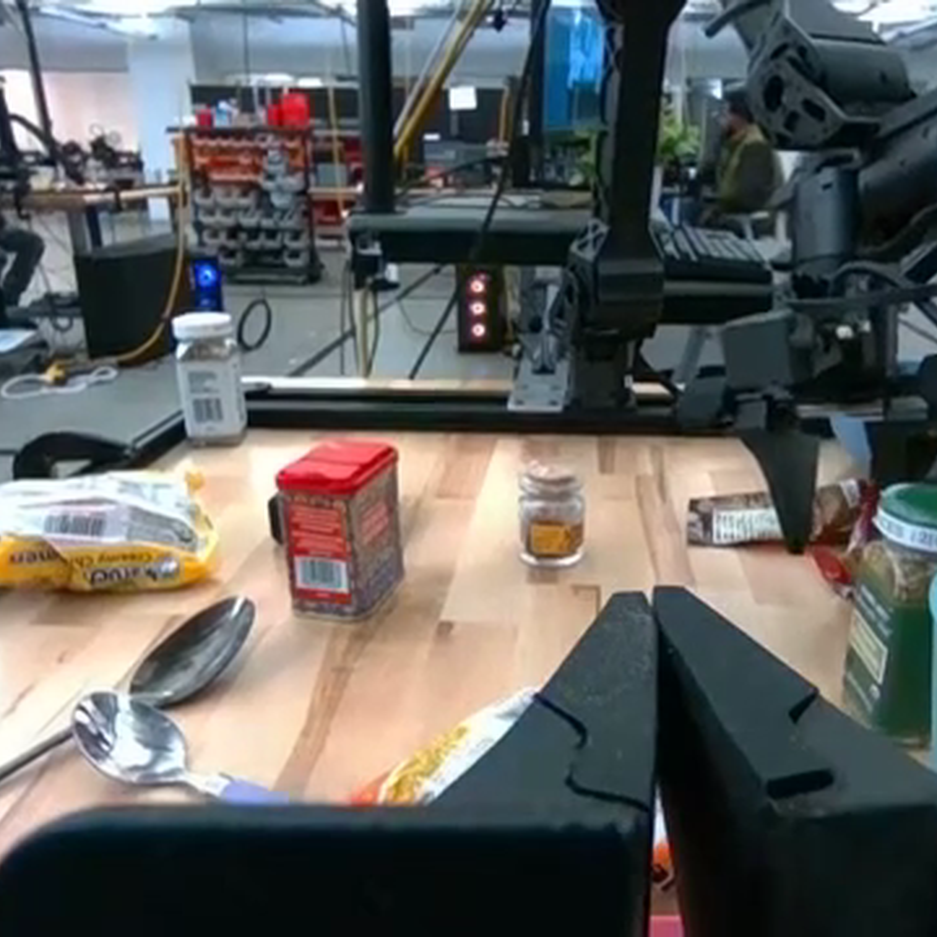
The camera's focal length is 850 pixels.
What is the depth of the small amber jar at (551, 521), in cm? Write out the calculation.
Physical size ≈ 6.2 cm
Edge pixels: (551, 464), (551, 566)
Size in the image = 566 − 464 = 102 px
Distance from the camera = focal length × physical size / size in the image = 850 × 6.2 / 102 = 51.7 cm
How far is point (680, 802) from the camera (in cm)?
8.4
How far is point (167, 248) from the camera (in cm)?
457.8
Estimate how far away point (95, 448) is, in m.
0.63
